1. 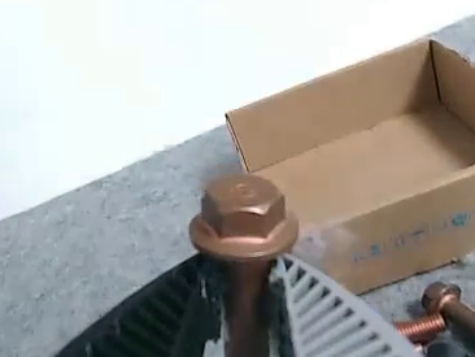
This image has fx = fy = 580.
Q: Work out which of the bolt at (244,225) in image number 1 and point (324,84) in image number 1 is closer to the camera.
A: bolt at (244,225) in image number 1
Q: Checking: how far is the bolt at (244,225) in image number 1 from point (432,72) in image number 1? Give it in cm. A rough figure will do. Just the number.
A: 34
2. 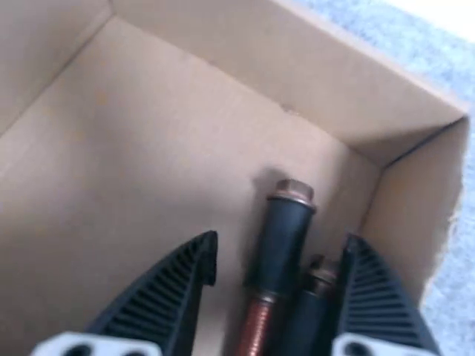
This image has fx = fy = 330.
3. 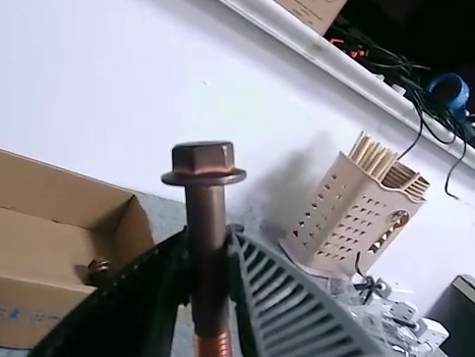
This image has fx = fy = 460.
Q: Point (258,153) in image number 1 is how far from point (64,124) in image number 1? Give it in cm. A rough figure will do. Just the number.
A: 16
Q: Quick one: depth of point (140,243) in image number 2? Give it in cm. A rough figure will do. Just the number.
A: 13
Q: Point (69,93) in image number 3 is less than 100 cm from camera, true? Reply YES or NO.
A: YES
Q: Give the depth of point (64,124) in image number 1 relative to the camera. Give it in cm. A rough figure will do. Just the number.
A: 46
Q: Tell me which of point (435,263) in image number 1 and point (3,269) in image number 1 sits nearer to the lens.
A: point (435,263) in image number 1
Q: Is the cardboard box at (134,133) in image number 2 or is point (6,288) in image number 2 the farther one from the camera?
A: cardboard box at (134,133) in image number 2
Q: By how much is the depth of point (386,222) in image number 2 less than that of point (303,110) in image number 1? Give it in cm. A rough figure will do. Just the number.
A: 27
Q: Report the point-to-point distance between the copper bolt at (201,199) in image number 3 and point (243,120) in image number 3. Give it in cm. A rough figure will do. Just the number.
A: 47
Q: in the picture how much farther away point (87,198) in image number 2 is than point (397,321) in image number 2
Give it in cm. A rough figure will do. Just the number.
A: 5
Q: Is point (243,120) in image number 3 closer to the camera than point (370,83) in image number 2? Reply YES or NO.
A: NO
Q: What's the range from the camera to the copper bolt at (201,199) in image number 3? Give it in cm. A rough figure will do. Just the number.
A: 12
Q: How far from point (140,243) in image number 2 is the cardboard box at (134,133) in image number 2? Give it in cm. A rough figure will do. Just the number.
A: 5
